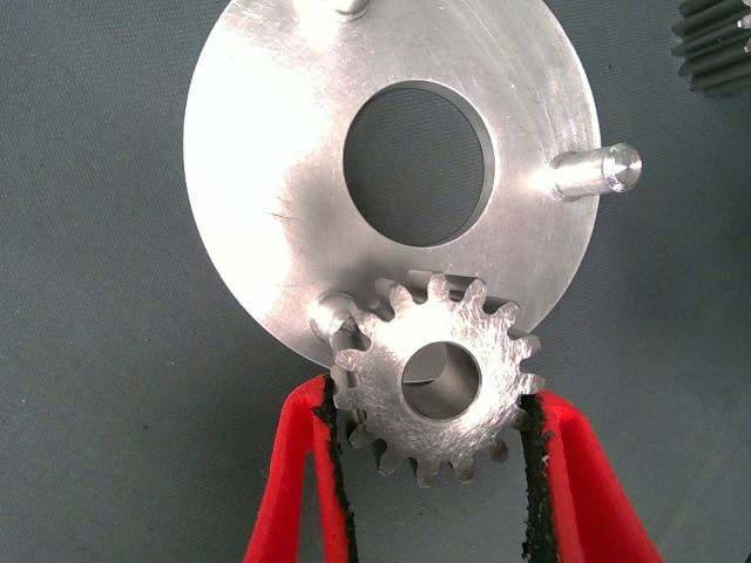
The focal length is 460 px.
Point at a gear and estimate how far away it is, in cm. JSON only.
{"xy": [452, 319], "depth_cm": 8.7}
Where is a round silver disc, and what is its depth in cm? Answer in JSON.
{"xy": [288, 70], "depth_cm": 12.3}
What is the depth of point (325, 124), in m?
0.128
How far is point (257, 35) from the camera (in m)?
0.120
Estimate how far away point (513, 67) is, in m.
0.145
